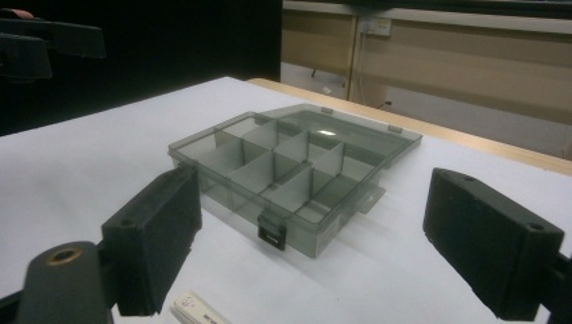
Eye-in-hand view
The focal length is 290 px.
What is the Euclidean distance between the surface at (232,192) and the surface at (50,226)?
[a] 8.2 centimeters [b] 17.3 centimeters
[b] 17.3 centimeters
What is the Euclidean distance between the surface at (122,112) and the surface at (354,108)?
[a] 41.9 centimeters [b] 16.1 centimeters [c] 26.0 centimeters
[a] 41.9 centimeters
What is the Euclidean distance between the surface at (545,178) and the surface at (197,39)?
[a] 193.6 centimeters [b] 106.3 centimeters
[b] 106.3 centimeters
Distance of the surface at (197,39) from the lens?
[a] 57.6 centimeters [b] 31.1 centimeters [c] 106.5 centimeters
[c] 106.5 centimeters
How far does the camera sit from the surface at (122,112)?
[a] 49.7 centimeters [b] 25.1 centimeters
[a] 49.7 centimeters
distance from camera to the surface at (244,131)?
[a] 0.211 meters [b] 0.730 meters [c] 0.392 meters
[c] 0.392 meters
